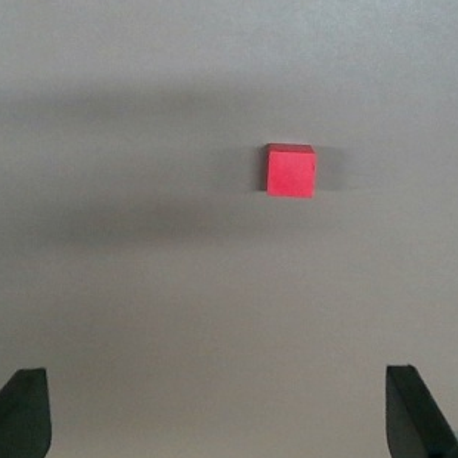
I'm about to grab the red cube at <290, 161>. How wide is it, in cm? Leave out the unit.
3.6

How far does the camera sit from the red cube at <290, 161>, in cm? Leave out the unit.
43.4

